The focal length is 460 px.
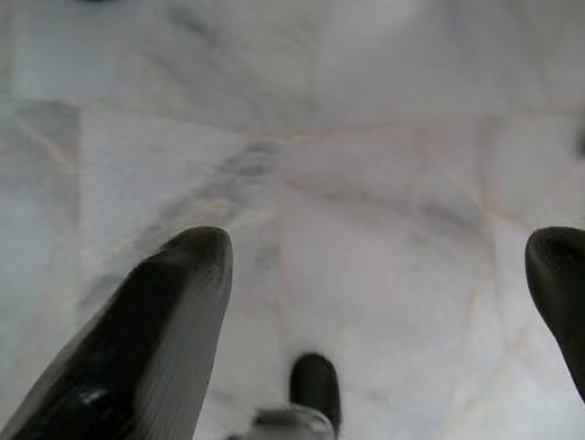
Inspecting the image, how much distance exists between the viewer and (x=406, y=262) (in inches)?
25.10

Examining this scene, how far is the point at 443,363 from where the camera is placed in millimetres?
613

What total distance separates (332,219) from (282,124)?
169mm

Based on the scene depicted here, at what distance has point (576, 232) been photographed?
84 mm

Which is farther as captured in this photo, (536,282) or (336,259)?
(336,259)

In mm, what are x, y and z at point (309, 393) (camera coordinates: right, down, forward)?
(23, 227, 605)

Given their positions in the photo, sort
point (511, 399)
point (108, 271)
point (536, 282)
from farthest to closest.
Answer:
point (108, 271)
point (511, 399)
point (536, 282)

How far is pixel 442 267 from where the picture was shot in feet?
2.07

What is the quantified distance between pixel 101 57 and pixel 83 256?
1.222ft

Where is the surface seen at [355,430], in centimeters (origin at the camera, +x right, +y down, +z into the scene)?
(8.6, 28.3, 61.6)

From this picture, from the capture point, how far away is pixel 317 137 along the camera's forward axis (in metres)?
0.69

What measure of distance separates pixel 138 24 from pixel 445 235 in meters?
0.67

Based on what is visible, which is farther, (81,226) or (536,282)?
(81,226)

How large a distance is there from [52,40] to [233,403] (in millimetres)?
726

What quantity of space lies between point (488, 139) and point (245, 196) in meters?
0.37

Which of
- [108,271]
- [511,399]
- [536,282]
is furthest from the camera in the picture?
[108,271]

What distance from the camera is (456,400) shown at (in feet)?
1.99

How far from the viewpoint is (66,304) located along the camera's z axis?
28.51 inches

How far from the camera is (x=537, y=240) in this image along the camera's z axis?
9.2 cm

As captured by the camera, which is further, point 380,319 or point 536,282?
point 380,319

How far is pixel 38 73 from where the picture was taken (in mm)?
853

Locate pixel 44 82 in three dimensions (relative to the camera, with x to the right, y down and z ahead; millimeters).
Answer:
(-454, -253, 848)

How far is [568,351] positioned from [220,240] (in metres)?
0.07
